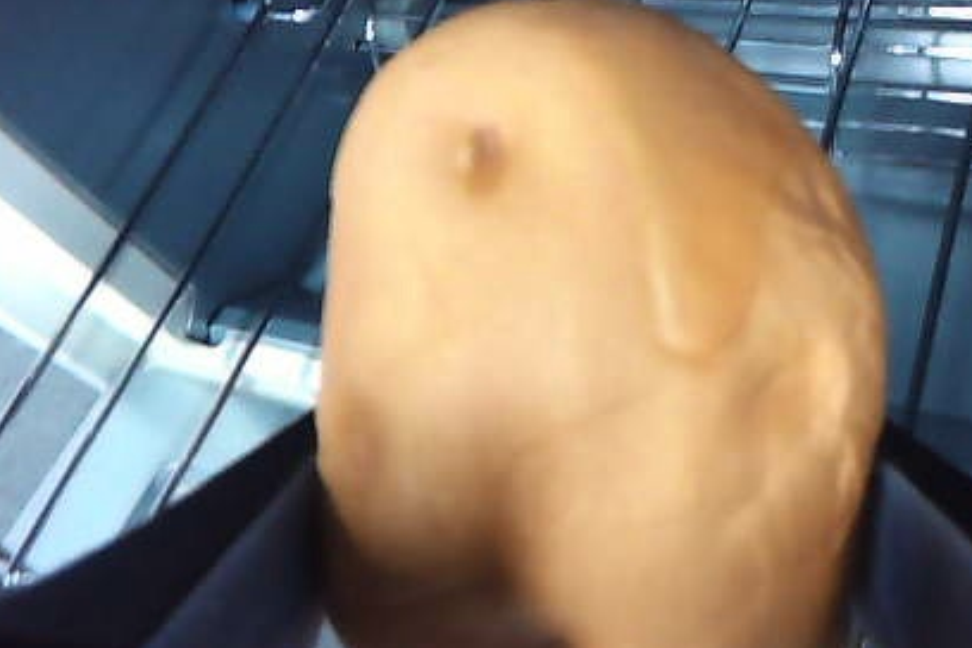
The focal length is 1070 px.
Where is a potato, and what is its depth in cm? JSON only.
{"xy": [601, 394], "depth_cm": 8.8}
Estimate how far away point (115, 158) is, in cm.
20.9
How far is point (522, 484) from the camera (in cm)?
8.9
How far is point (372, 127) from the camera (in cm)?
9.9
